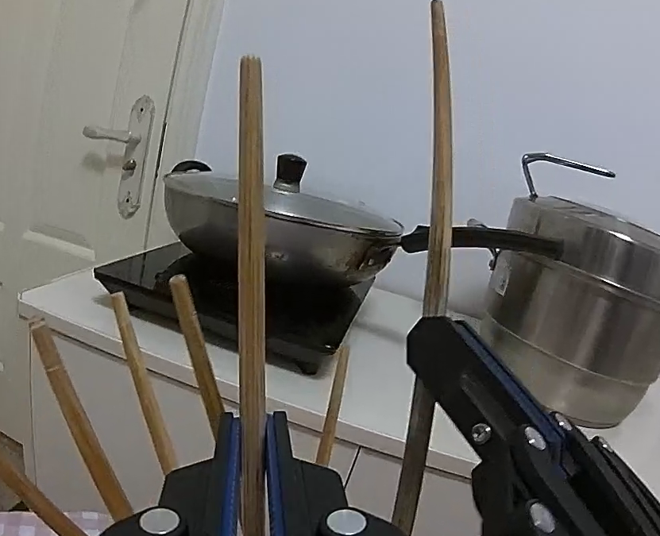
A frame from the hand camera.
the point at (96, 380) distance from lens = 18 in
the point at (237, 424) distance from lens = 4 in
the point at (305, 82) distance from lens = 33 in
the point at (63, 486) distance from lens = 20 in
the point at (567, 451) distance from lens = 5 in
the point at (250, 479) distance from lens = 4 in
